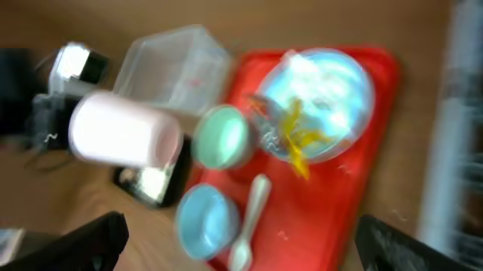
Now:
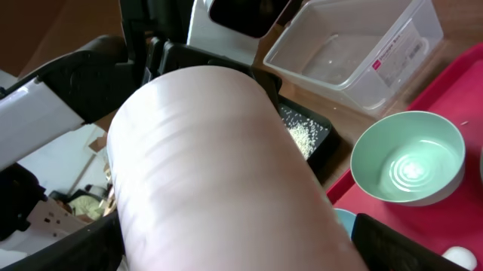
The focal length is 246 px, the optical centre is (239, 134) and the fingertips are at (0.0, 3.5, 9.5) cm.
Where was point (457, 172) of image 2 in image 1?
[247, 135]
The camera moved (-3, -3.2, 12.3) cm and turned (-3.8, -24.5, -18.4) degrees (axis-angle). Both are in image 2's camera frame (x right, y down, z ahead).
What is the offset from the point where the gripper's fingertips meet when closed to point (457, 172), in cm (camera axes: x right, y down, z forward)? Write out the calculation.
Match in image 1: (247, 135)
Lens distortion: small
With the camera's turn undone = (247, 135) rotated by (3.8, 24.5, 18.4) degrees = (361, 139)
Parallax in x = 361 − 457 = -96 px
Pixels from centre = 361 − 239 = 122 px
Depth = (focal length × move right − pixels from centre × move ahead) / parallax = (246 × (-3) − 122 × 12.3) / (-96) = (-738 − 1500.6) / (-96) = -2238.6 / (-96) = 23.3 cm
Right of the camera ≈ 21.0 cm
Down from the camera ≈ 3.7 cm
Offset = (right, down, depth) − fingertips = (21.0, 3.7, 23.3) − (0.0, 3.5, 9.5) = (21.0, 0.2, 13.8) cm
Would closing now pinch that exact spot? no
